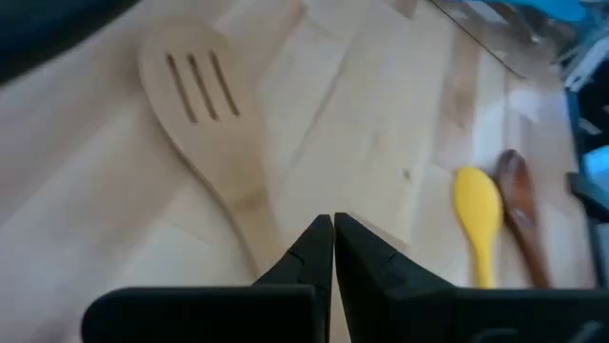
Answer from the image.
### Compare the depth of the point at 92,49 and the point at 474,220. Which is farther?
The point at 474,220.

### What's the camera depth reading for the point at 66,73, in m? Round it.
0.15 meters.

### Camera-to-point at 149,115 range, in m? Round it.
0.16 meters.

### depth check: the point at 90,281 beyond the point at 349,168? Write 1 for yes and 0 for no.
0

